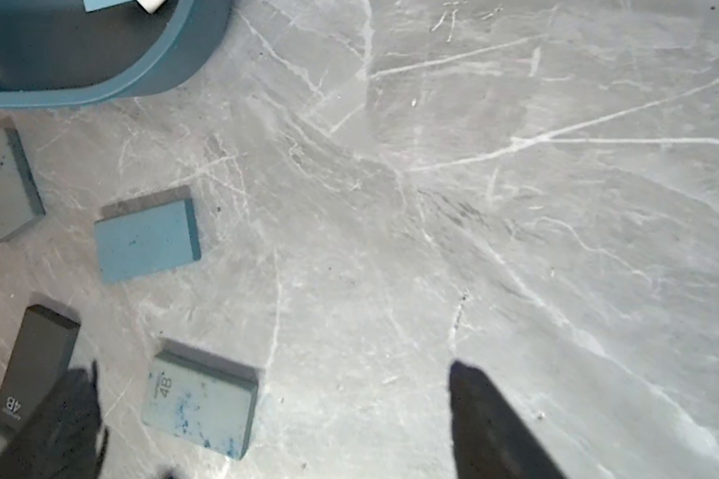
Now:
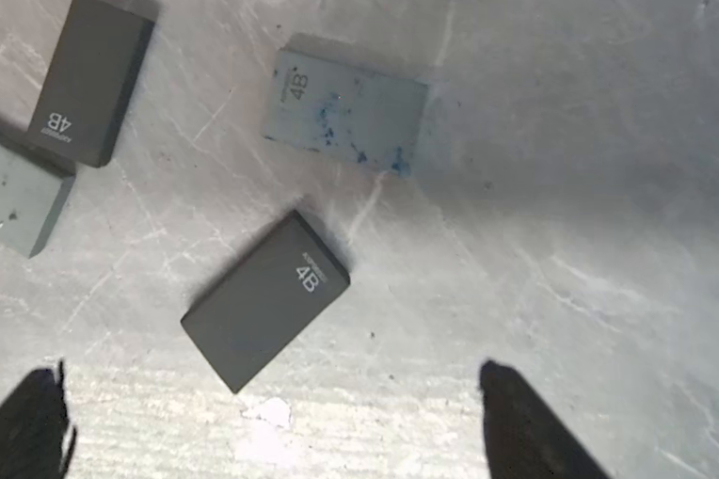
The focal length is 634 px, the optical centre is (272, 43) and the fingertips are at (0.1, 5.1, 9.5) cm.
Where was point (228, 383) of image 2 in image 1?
out of view
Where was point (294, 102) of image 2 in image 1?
[162, 398]
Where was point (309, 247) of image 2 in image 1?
out of view
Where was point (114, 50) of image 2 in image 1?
[48, 352]
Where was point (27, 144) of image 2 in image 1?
out of view
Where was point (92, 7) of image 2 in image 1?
[38, 317]
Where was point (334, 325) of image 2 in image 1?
out of view
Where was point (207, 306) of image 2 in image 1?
out of view
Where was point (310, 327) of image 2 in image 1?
out of view
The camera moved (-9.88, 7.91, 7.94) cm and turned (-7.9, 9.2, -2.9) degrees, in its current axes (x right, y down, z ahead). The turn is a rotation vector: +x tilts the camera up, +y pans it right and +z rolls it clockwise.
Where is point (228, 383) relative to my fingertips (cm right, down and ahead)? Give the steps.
Same point in image 1: out of view, so can't triangulate
Depth: about 18.0 cm
Right of the camera: about -1.3 cm
Down from the camera: about 9.0 cm
Offset = (right, down, depth) - fingertips = (-1.3, 9.0, 18.0) - (0.1, 5.1, 9.5) = (-1.4, 3.9, 8.5) cm
Between the fingers? no
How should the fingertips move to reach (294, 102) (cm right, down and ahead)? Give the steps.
Same point in image 1: (162, 398)
Lens distortion: small
With the camera's turn undone = (162, 398) rotated by (7.9, -9.2, 2.9) degrees = (48, 295)
Disparity in x = 48 - 294 = -246 px
Pixels from centre = 48 - 272 = -224 px
Depth = (focal length * move right - pixels from centre * move ahead) / disparity = (634 * (-9.88) - (-224) * 7.94) / (-246) = (-6263.92 - (-1778.56)) / (-246) = -4485.36 / (-246) = 18.2 cm
Right of the camera = (x - centre x) * depth / focal length = (294 - 272) * 18.2 / 634 = 0.6 cm
Down from the camera = (y - centre y) * depth / focal length = (102 - 43) * 18.2 / 634 = 1.7 cm
Offset = (right, down, depth) - fingertips = (0.6, 1.7, 18.2) - (0.1, 5.1, 9.5) = (0.5, -3.4, 8.7) cm
Between the fingers? no
